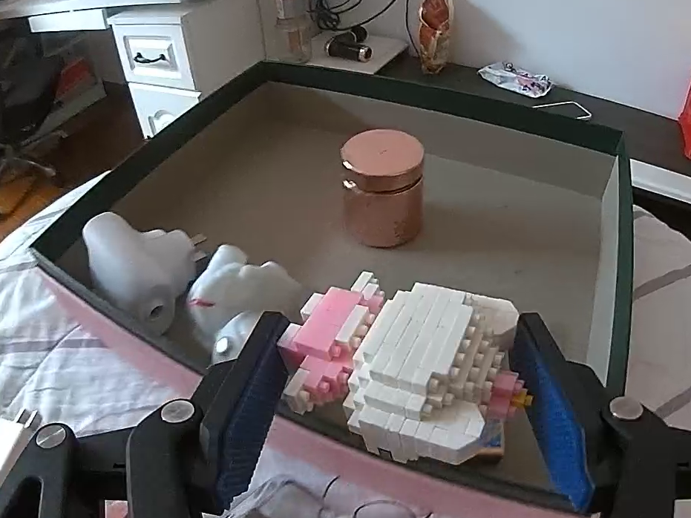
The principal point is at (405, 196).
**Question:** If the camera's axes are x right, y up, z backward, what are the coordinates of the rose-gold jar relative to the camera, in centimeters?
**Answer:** -0.7, 2.3, -23.5

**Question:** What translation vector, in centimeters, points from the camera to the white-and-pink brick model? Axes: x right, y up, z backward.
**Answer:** 0.4, -3.0, -8.6

